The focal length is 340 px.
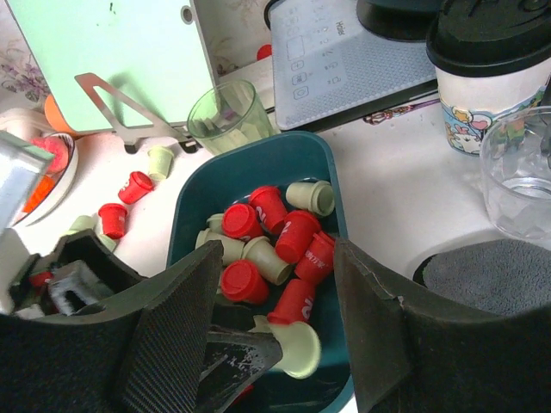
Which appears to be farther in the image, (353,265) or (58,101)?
(58,101)

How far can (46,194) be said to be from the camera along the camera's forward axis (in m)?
0.520

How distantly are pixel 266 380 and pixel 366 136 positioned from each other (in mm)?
263

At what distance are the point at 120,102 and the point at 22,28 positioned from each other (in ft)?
0.662

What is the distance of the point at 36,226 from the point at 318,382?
1.771 feet

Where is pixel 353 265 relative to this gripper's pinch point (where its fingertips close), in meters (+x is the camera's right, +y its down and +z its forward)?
(0.030, 0.000, -0.039)

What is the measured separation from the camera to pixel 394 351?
0.070 metres

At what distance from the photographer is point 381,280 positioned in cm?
9.4

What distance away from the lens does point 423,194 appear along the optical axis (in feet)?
1.011

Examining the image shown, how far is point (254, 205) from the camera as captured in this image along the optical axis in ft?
1.126

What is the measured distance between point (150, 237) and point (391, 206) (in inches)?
11.62

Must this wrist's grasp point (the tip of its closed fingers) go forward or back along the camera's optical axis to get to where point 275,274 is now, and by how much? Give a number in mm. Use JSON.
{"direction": "forward", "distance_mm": 151}

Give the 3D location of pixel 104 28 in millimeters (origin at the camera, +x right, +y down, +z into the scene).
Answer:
(-221, -229, 426)

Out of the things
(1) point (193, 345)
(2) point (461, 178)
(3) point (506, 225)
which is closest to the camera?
(1) point (193, 345)

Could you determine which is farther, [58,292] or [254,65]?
[254,65]

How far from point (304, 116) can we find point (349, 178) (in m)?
0.080

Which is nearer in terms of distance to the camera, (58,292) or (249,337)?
(58,292)

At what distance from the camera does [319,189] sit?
12.44 inches

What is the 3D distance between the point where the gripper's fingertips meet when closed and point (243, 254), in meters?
0.168

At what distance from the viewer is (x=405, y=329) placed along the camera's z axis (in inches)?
2.52

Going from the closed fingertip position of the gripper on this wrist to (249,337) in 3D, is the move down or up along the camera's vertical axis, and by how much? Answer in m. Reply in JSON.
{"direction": "down", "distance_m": 0.053}

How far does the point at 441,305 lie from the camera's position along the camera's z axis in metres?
0.076

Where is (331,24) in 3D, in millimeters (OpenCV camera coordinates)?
(66, -230, 419)

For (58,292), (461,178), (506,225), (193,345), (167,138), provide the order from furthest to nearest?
1. (167,138)
2. (461,178)
3. (506,225)
4. (58,292)
5. (193,345)

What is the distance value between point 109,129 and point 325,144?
0.389 m

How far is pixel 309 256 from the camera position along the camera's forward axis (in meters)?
0.290

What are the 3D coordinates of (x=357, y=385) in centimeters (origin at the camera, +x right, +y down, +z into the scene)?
(2.5, 5.6, 10.5)
